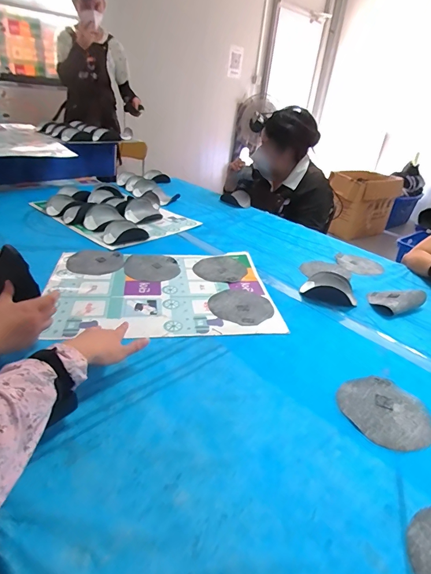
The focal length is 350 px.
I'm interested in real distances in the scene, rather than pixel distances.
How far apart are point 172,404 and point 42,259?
0.675m

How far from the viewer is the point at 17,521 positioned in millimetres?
388

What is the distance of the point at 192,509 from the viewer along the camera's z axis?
42.0cm

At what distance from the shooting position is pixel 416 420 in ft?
1.855

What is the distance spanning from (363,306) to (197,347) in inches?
17.52

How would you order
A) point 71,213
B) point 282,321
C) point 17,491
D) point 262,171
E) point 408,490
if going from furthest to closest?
point 262,171, point 71,213, point 282,321, point 408,490, point 17,491

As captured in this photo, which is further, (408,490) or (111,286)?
(111,286)

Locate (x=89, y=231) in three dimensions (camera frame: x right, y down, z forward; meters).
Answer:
(-0.429, -0.188, 1.198)

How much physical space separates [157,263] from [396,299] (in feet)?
2.049

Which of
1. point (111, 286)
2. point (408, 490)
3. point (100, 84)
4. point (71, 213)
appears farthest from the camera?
point (100, 84)

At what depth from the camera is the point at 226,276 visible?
93.5 centimetres

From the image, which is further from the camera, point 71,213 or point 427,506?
point 71,213

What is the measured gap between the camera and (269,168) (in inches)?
61.64

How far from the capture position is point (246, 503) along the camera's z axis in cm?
43.2

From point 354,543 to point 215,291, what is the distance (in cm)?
56.2

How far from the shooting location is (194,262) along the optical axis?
1006 mm

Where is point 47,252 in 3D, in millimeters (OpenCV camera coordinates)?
(-498, -103, 1037)

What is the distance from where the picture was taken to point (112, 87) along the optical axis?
242.5 centimetres

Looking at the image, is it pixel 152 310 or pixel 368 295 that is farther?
pixel 368 295

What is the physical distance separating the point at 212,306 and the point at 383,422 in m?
0.403

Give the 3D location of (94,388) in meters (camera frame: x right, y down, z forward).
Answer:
(-0.197, 0.165, 0.572)

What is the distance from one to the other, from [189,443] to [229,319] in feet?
1.039

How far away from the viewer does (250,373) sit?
625mm
